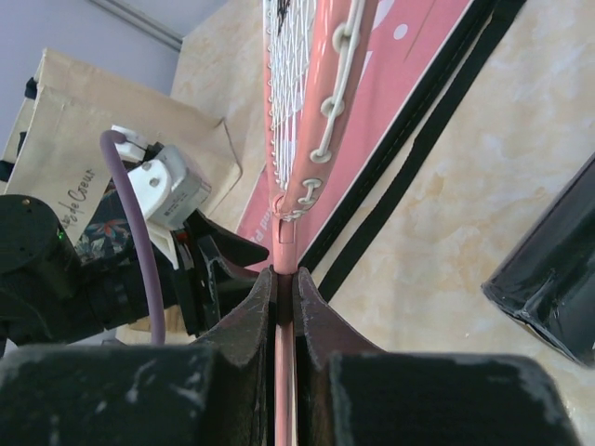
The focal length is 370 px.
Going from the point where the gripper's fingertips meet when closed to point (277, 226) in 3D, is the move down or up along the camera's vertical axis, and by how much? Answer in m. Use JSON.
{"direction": "up", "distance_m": 0.020}

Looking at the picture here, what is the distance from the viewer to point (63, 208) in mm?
484

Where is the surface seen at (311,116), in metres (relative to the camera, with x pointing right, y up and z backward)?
(0.003, 0.025, -0.085)

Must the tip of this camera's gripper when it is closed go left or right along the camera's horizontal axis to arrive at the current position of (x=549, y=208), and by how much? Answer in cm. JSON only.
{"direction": "right", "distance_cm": 14.5}

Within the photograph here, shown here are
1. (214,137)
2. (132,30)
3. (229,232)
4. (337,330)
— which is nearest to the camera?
(337,330)

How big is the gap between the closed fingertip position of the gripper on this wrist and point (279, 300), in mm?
44

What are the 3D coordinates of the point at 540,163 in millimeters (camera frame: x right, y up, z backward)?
(170, 44, -253)

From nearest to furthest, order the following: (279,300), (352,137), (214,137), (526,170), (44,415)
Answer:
1. (44,415)
2. (279,300)
3. (526,170)
4. (352,137)
5. (214,137)

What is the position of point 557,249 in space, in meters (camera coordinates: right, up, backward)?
(0.134, -0.012, -0.186)

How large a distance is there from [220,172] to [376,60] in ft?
0.883

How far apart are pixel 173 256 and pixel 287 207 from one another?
0.162 meters

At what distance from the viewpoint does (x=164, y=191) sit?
0.218 meters

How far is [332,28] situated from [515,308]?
175 millimetres

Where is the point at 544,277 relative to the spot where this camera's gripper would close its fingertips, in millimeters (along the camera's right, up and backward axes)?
(129, -6, -34)

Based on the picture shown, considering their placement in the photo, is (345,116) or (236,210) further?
(236,210)

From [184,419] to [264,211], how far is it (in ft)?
1.469

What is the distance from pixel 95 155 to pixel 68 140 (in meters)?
0.035

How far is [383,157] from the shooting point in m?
0.346

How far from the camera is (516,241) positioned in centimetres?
25.3

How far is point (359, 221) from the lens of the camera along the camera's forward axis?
0.357m

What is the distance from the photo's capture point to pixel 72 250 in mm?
243

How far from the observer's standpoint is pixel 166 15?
2.663ft

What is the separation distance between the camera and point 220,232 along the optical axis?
0.329 m

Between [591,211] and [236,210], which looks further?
[236,210]

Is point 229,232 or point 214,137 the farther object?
point 214,137

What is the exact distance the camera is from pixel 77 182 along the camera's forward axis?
1.529 feet

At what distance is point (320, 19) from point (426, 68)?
0.963ft
